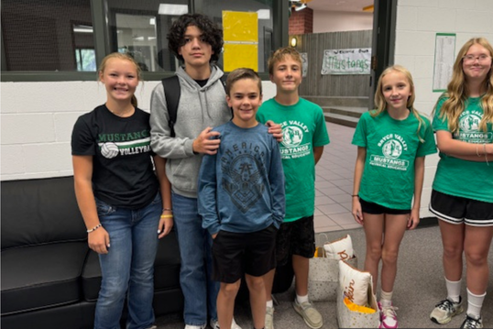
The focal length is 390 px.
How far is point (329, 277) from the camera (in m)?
2.24
